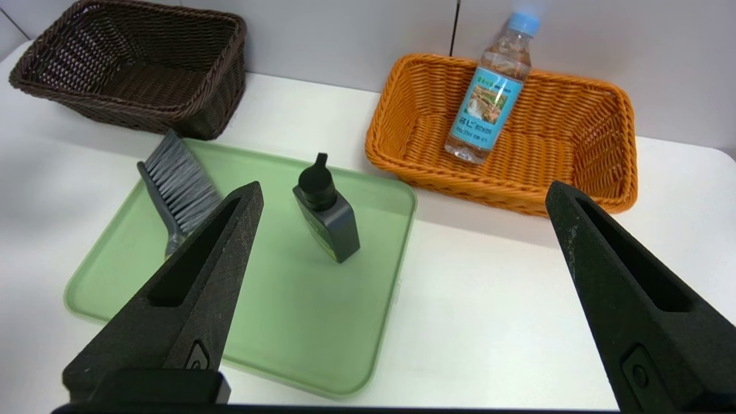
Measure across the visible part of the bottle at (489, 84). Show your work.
Real size ≈ 5.6 cm
Edge pixels: (473, 76), (517, 97)
Size in pixels = √((517 − 473)² + (97 − 76)²) = 49 px
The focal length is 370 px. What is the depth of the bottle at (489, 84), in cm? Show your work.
Depth = focal length × real size ÷ size in pixels = 370 × 5.6 ÷ 49 = 42.3 cm
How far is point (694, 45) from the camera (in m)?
0.410
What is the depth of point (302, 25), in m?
0.529
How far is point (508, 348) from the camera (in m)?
0.393
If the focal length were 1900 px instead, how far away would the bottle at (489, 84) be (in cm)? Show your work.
Depth = focal length × real size ÷ size in pixels = 1900 × 5.6 ÷ 49 = 217.1 cm
